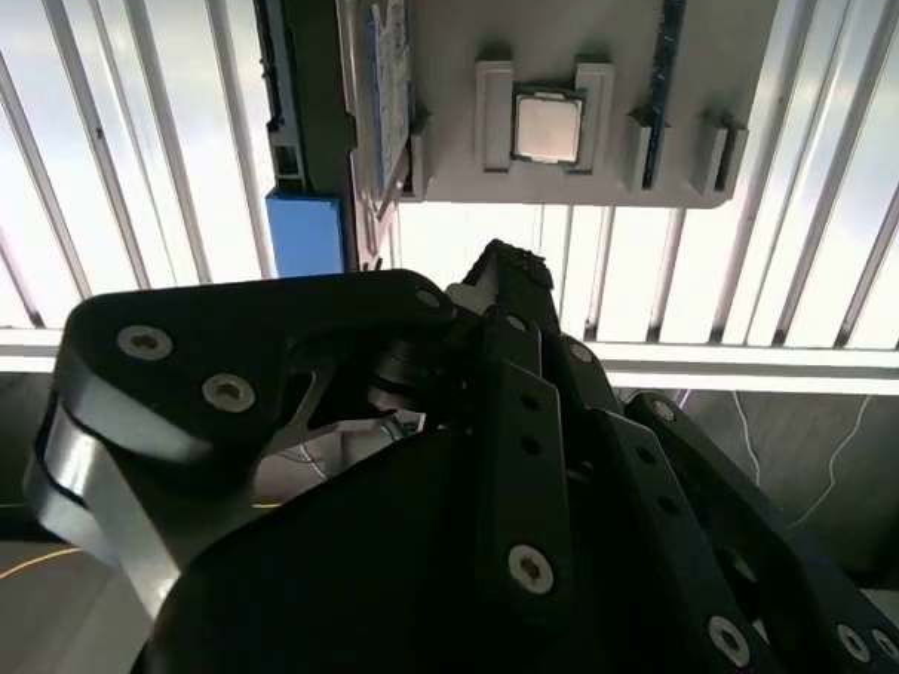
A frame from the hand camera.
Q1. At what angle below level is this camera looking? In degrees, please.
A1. 55 degrees

